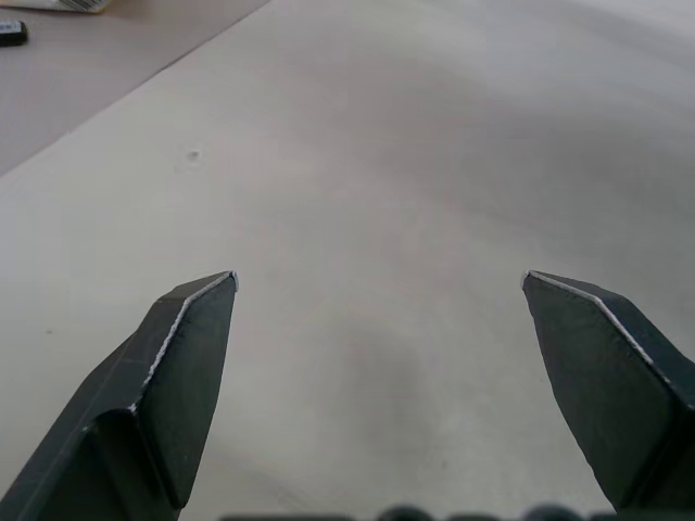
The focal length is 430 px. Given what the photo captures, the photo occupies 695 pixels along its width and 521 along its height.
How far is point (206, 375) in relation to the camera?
0.262ft

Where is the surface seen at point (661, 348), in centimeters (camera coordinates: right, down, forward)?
(4.8, 1.4, 6.4)

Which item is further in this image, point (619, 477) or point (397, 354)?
point (397, 354)

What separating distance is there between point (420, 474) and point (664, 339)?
9.3 centimetres

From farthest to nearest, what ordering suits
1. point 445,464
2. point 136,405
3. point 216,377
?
point 445,464, point 216,377, point 136,405

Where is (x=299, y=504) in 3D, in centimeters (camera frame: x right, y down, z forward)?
(-1.4, 6.9, 12.0)

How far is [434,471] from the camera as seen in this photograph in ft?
0.45

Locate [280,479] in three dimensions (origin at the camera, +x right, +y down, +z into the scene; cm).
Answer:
(-1.9, 6.3, 12.2)

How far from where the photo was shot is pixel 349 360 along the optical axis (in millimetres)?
157

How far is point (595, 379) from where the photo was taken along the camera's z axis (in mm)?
74

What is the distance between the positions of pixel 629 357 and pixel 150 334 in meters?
0.07

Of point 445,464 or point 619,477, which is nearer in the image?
point 619,477

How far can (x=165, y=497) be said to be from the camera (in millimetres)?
66

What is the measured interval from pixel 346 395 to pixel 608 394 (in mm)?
93

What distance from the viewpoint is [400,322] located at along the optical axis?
0.554 ft

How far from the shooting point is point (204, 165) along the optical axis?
0.22 metres

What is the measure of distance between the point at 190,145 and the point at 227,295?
0.534 feet

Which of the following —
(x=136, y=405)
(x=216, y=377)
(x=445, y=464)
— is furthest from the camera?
(x=445, y=464)

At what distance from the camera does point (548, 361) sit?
0.09 m

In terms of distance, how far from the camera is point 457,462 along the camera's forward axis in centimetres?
13.8

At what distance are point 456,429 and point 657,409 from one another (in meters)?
0.09

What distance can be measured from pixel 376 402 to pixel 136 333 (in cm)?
9.9

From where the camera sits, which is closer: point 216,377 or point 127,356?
point 127,356
